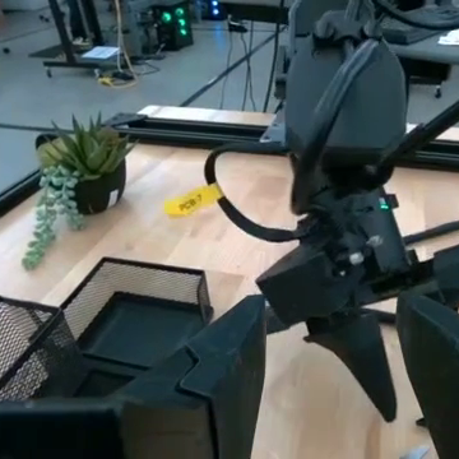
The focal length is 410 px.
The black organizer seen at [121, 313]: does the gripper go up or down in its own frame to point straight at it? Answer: down
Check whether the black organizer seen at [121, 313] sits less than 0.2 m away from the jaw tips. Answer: no
